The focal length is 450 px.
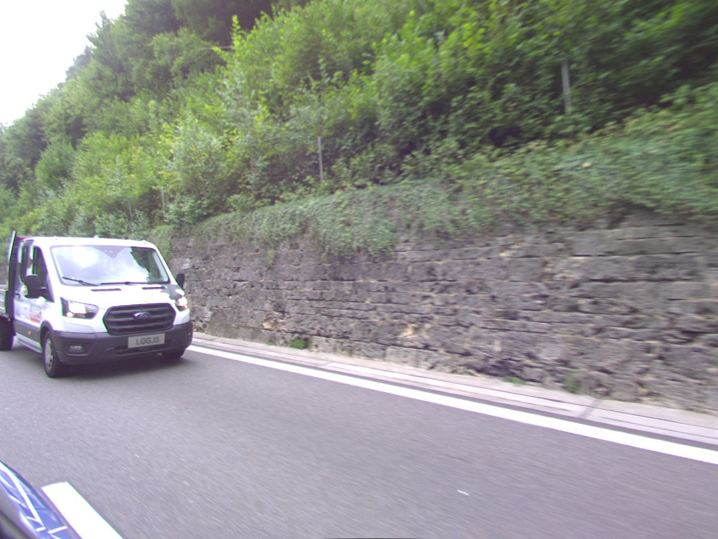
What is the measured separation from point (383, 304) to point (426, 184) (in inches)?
80.2

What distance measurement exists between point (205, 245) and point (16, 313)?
4599 mm

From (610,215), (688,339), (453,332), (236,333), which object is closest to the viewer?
(688,339)

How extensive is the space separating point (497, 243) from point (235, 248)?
6.87 meters

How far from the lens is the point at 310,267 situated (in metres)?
8.85

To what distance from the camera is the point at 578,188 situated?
5.61 metres

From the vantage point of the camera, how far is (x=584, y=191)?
552cm

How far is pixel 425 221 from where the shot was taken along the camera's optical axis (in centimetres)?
712

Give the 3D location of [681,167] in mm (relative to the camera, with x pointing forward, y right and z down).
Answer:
(4812, 3572, -1098)

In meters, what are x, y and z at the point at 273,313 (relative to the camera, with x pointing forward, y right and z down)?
(9.14, -1.71, 0.87)

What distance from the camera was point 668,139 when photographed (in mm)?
4993

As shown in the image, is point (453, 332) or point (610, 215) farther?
point (453, 332)

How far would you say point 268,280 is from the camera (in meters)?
9.70

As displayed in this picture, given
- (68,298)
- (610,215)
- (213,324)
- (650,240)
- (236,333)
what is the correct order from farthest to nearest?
1. (213,324)
2. (236,333)
3. (68,298)
4. (610,215)
5. (650,240)

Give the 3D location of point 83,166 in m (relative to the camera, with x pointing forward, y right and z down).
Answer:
(26.98, -16.18, -5.90)

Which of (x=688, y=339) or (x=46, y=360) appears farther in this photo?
(x=46, y=360)

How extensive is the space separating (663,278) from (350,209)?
5.17 metres

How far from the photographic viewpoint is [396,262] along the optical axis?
7367 mm

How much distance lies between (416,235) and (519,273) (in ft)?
6.21

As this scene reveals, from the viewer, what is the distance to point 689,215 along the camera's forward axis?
4.73m

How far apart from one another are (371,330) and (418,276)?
119 centimetres

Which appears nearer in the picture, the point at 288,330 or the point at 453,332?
the point at 453,332

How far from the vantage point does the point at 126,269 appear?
9440mm
